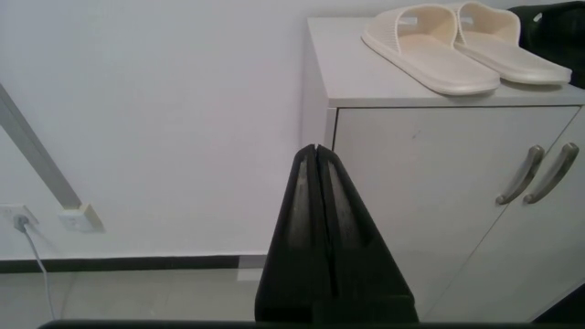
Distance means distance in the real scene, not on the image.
point-to-point distance point <111, 304>–point <165, 85> - 62.7 centimeters.
camera range to point <31, 165> - 57.5 centimeters.
est. distance point <387, 88> to point <177, 46> - 35.3 centimeters.
dist point <481, 155> to point <31, 165> - 74.6 centimeters.
camera depth of point <579, 59> - 28.6 centimeters.
estimated depth of point <481, 155> - 29.9 centimeters.
depth to point <165, 85> - 50.3 centimeters.
farther target (point <387, 88>, point <177, 46>) - Point <177, 46>.
